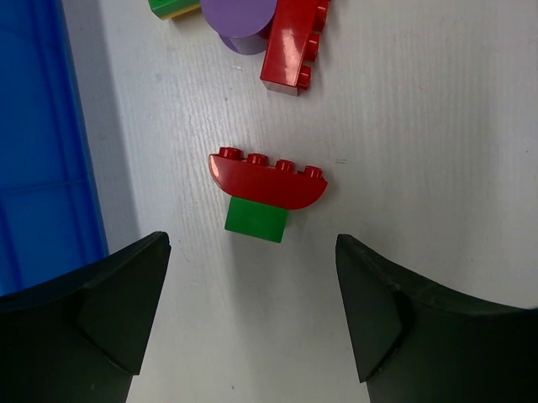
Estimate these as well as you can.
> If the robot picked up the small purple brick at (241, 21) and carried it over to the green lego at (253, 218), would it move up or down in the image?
down
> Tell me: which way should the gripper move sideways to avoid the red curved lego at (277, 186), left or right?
left
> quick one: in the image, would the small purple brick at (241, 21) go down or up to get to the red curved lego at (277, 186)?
down
